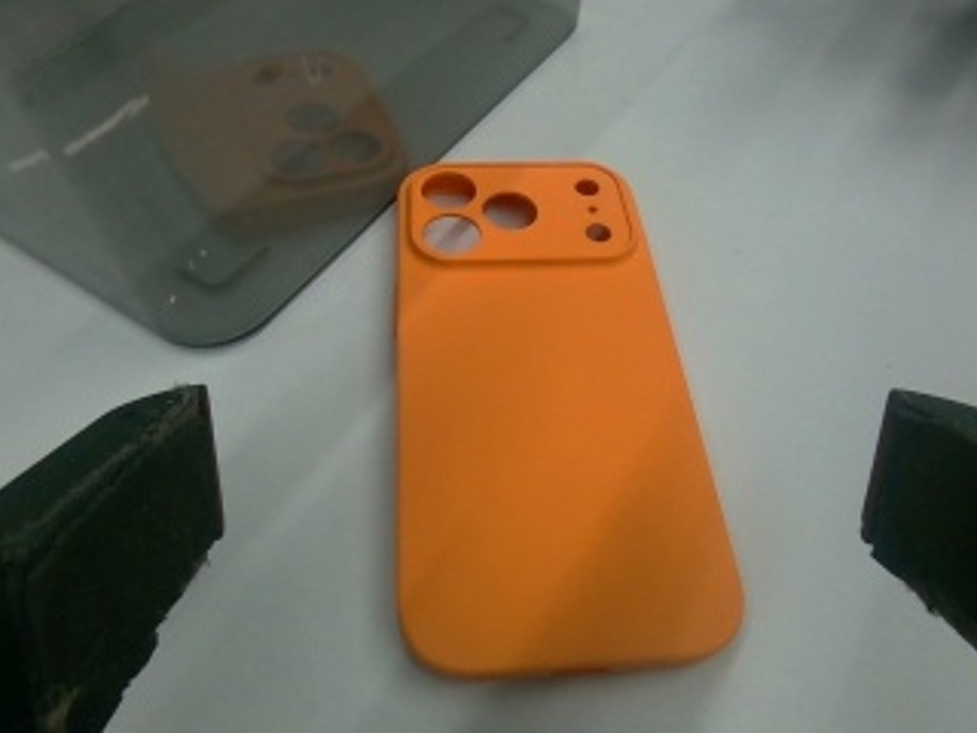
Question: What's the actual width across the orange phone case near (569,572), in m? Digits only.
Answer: 0.073

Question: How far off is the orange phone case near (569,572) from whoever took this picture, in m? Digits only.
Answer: 0.144

